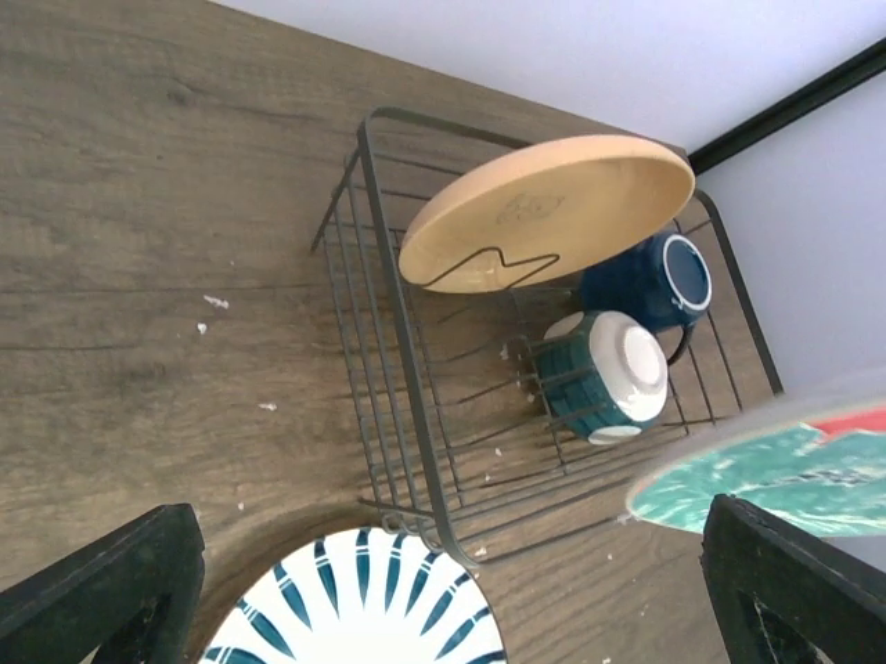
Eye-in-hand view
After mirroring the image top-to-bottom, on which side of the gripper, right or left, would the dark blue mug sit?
Right.

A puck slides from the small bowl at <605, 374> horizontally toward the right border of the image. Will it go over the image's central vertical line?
No.

